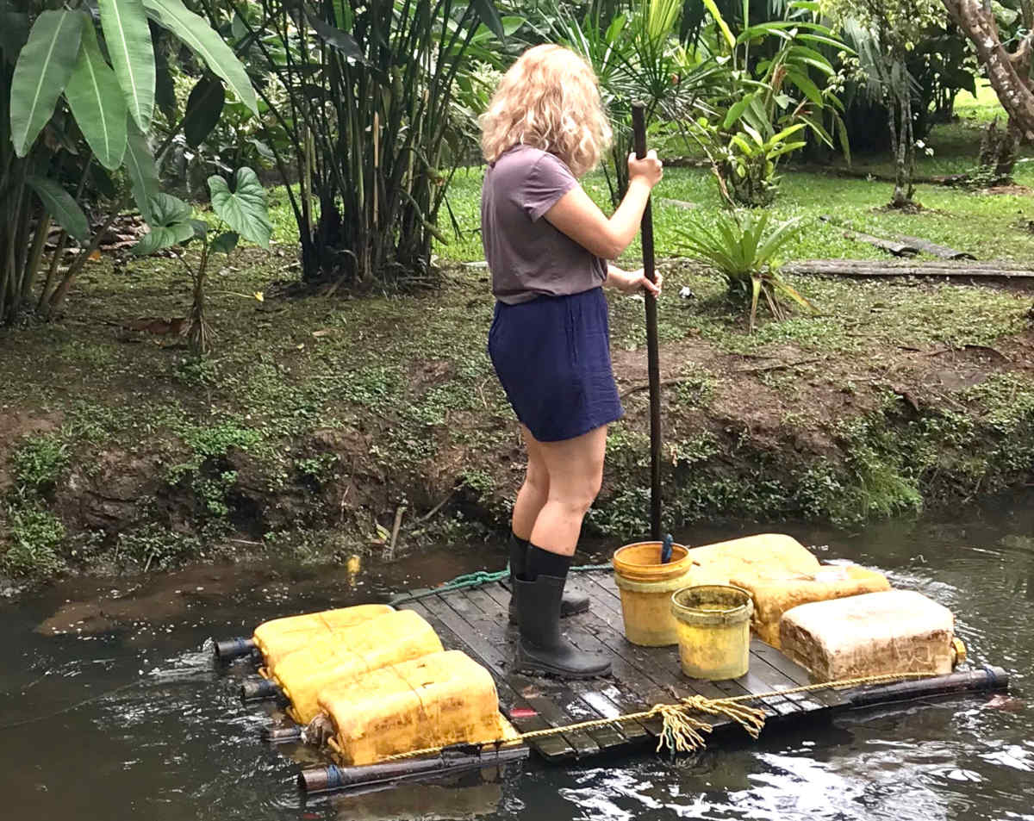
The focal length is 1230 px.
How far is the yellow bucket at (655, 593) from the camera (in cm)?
398.4
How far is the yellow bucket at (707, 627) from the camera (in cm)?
373.4
